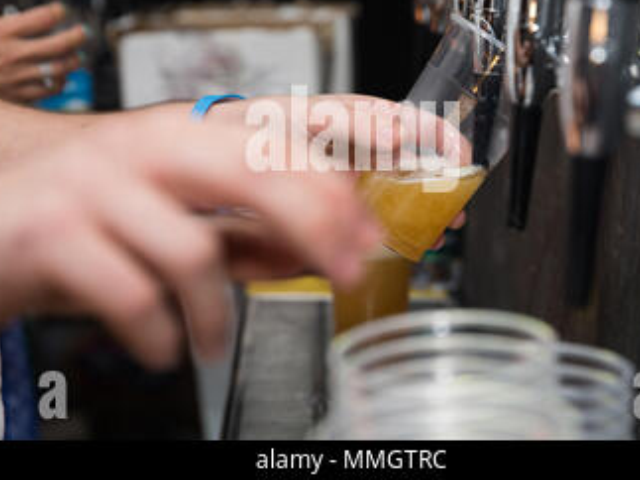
(1) Let me know the depth of the blue silicone wristband.
Solution: 81.5 cm.
